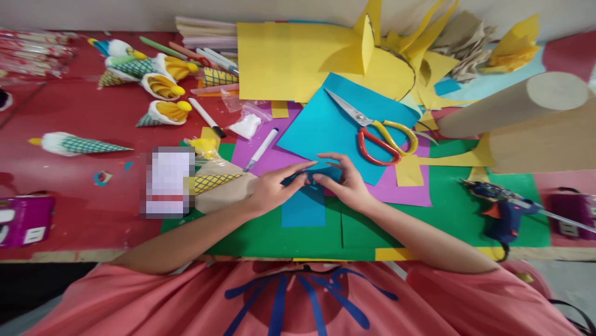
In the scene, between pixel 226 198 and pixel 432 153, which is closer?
pixel 226 198

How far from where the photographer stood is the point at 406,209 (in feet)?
0.873

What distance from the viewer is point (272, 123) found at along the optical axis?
0.290 metres

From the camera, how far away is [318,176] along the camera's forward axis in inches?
8.56

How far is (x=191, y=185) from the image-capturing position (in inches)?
9.75

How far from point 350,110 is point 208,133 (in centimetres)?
28.1

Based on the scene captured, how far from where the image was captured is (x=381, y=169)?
0.279 metres

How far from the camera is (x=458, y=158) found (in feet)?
0.932

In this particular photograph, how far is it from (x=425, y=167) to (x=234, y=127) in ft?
1.226

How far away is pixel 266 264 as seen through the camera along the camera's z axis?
249 millimetres

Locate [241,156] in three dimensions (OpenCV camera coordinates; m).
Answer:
(-0.114, -0.031, 0.279)

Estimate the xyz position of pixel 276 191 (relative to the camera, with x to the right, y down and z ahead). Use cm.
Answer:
(-3.5, 4.2, 20.5)

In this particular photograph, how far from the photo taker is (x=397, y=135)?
288 millimetres

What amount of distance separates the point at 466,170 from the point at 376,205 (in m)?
0.229

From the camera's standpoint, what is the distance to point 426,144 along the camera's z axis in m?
0.291

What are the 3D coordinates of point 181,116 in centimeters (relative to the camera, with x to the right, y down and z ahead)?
(-22.1, -13.0, 27.0)

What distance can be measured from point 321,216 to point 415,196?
0.180m

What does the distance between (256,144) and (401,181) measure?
0.292 m

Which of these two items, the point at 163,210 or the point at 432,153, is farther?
the point at 432,153

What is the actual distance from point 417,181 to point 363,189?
14.2 cm
